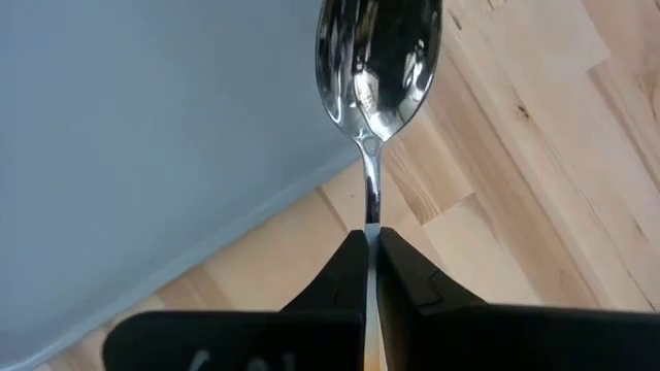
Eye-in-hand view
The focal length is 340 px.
Tell me the distance between the camera and the point at [145, 75].

21cm, roughly.

From the point at [497, 298], how far is the point at [209, 100]?

Somewhere around 24cm.

How far is the point at [464, 247] from where the picture was taken?

Approximately 23cm.

How far back from the lens is the point at [155, 141]?

Roughly 21cm from the viewpoint.

If you measured straight from the point at [206, 86] to the point at [4, 241] with a ruler, what would you get?

16cm or so.

